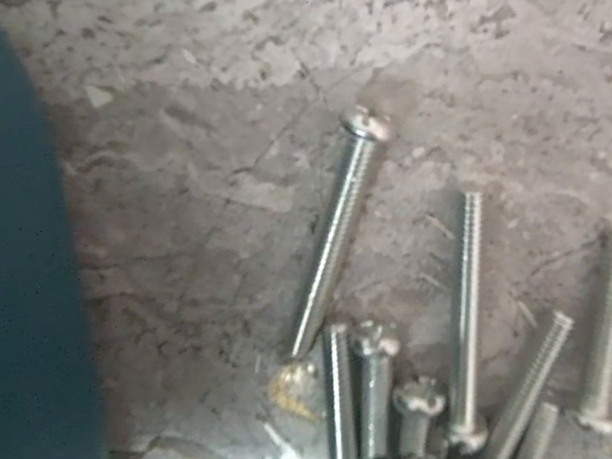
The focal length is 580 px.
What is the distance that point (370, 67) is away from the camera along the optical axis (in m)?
0.095

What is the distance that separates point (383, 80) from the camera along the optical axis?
0.095 meters

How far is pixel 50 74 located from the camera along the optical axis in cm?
11.0

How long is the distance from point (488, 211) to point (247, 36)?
0.163ft

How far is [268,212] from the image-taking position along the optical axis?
10.7 cm

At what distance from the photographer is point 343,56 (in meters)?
0.096

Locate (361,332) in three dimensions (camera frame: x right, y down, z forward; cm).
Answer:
(1.1, 1.7, 10.8)

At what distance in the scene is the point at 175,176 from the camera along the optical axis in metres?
0.110

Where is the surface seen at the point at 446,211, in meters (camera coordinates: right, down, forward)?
(0.025, -0.003, 0.099)

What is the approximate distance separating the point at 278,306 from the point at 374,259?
0.020m

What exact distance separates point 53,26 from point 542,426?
0.354 ft

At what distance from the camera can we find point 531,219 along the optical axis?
0.095 metres

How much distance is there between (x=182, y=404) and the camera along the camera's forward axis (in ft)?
0.402

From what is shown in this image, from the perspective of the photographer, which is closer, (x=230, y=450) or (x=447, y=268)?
(x=447, y=268)

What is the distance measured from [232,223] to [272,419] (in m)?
0.037

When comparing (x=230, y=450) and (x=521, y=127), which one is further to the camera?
(x=230, y=450)

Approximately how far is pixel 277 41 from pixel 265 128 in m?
0.014

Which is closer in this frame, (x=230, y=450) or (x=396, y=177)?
(x=396, y=177)

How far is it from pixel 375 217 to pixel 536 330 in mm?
34

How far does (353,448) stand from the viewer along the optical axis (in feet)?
0.375

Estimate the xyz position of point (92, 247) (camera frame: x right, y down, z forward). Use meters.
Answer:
(-0.037, 0.002, 0.118)
